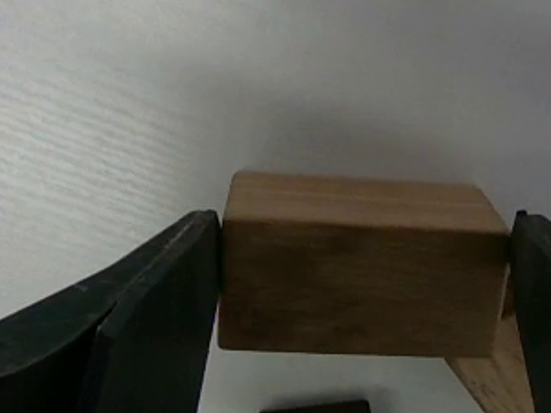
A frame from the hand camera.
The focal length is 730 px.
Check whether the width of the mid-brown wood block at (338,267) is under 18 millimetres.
No

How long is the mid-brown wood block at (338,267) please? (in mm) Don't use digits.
Fifty-seven millimetres

